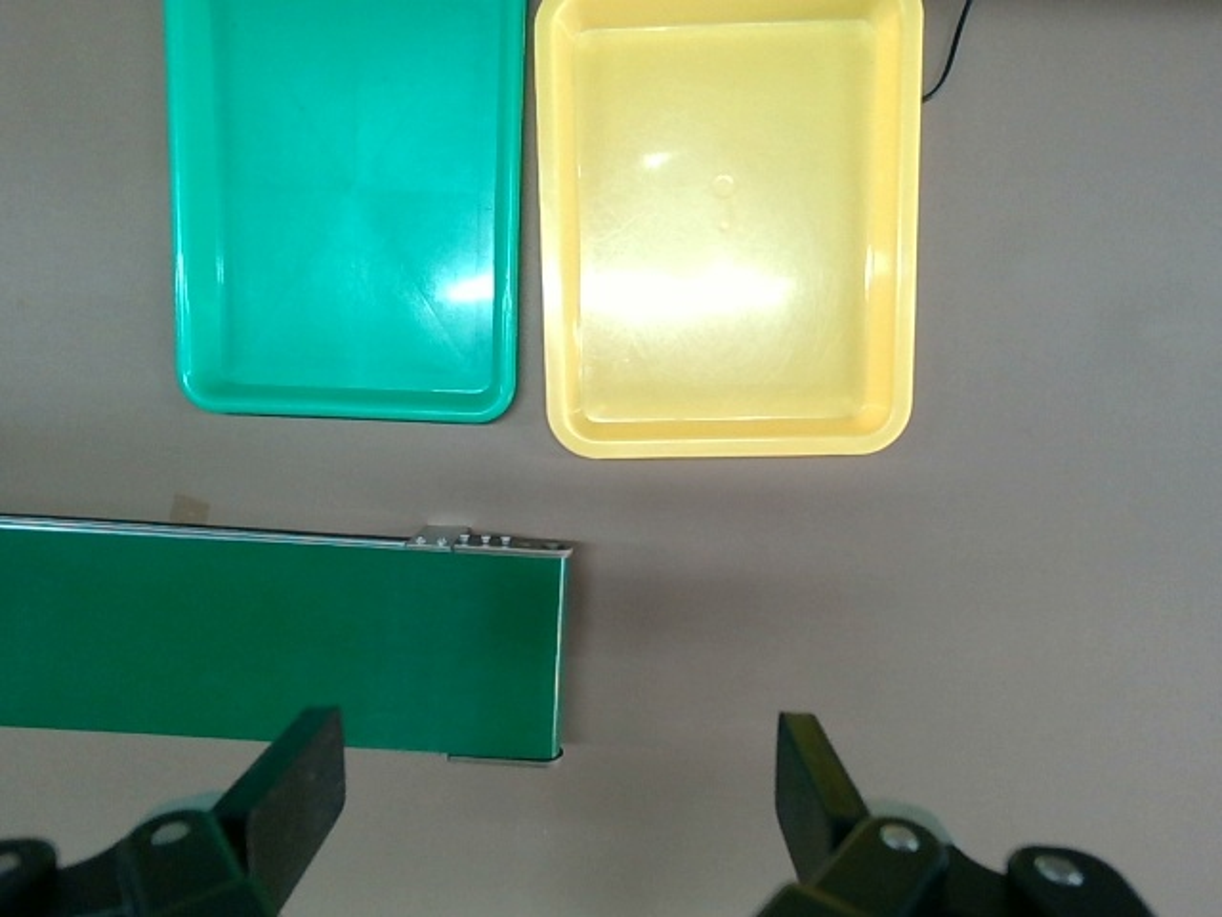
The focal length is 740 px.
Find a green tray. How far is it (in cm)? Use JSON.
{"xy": [346, 132], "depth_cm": 54.5}
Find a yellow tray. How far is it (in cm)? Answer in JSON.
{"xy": [732, 142], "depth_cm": 53.8}
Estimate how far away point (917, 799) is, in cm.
59.6
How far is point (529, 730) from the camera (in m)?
0.528
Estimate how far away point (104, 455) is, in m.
0.579
